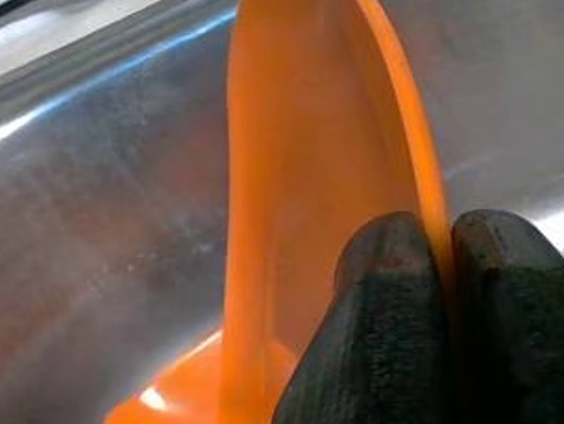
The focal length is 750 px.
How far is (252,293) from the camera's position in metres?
0.241

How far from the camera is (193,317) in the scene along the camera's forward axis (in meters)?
0.379

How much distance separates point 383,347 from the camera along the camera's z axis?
0.066 metres

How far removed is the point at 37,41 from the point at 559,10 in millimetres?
254

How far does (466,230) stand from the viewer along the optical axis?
87 mm

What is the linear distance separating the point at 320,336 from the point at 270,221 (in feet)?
0.457

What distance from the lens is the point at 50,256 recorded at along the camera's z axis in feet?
1.169

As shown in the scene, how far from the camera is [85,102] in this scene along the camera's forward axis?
0.333 meters

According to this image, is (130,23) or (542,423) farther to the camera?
(130,23)

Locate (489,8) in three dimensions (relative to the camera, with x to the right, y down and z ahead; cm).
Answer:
(8.9, -8.8, 30.7)

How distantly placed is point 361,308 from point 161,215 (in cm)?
29.8

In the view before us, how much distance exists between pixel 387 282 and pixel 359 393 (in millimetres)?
16

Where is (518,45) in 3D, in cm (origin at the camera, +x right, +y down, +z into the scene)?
(10.4, -7.4, 31.5)

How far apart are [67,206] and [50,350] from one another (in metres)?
0.069

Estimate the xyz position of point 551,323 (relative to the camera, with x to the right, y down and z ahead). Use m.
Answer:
(0.024, 0.010, 0.065)

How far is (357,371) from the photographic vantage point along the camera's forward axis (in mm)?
64

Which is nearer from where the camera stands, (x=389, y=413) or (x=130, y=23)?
(x=389, y=413)

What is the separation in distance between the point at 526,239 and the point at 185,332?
0.312 meters

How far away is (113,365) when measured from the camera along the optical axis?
1.221ft

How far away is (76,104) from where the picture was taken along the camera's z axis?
334 mm
